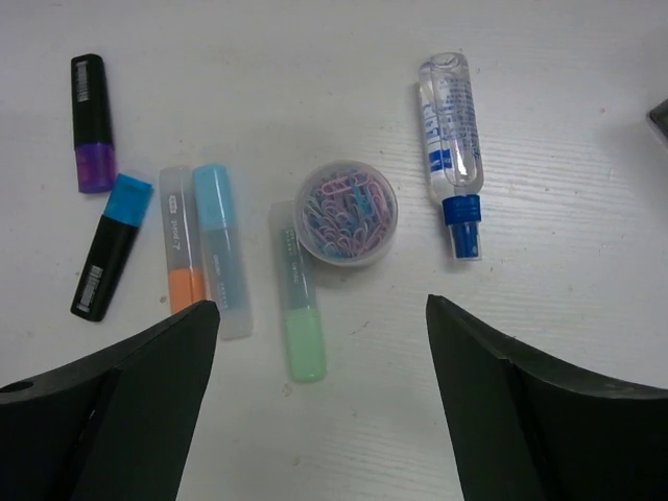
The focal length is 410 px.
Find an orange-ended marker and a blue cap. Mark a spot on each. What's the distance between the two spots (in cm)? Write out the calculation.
Orange-ended marker: at (177, 200), depth ≈ 28.3 cm
Blue cap: at (128, 200), depth ≈ 28.4 cm
Gap in the image plane ≈ 3.5 cm
Depth gap = 28.4 − 28.3 = 0.1 cm
Straight-line distance = √(gap in the image plane² + depth gap²) = √(3.5² + 0.1²) = 3.5 cm
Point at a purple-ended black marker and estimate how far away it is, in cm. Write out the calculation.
Pixel: (91, 117)
Edges: (84, 56), (98, 192)
Size in the image = √((98 − 84)² + (192 − 56)²) = 137 px
Real size ≈ 10.4 cm
Distance from the camera = focal length × real size ÷ size in the image = 410 × 10.4 ÷ 137 = 31.1 cm
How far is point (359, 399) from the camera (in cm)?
26.9
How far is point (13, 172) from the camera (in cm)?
31.3
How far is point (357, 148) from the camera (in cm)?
28.5
